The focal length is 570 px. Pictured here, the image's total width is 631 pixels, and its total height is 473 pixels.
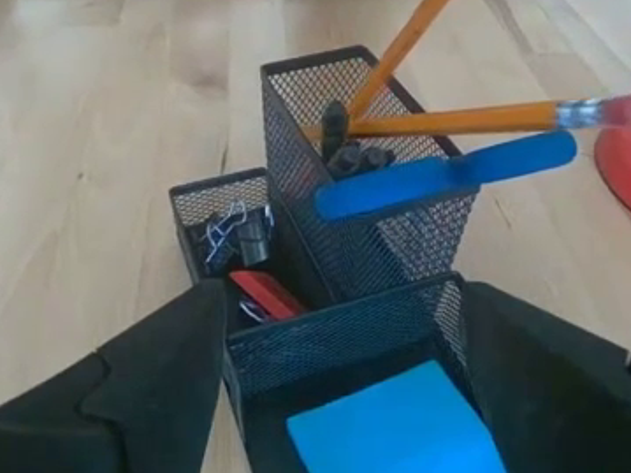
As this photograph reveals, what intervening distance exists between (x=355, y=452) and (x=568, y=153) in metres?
0.15

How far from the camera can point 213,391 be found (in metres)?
0.09

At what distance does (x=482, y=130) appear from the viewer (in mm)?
165

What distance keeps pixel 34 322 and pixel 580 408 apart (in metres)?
0.27

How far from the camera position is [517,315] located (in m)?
0.09

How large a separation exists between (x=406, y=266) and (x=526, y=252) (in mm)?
122

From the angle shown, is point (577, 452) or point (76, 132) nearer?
point (577, 452)

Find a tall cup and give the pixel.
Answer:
(362, 167)

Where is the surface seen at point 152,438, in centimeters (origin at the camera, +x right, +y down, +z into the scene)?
(-1.9, 2.3, 6.5)

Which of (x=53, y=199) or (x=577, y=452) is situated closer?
(x=577, y=452)

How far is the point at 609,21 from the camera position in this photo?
1.722 ft

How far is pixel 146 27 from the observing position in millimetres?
481

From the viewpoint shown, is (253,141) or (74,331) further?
(253,141)

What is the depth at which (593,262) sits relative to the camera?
32.5 cm

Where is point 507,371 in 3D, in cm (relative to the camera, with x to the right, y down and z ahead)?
(3.0, 2.1, 9.1)

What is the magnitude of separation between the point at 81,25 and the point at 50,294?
290 mm

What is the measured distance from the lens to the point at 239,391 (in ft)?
0.79

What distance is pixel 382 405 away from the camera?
0.25 meters
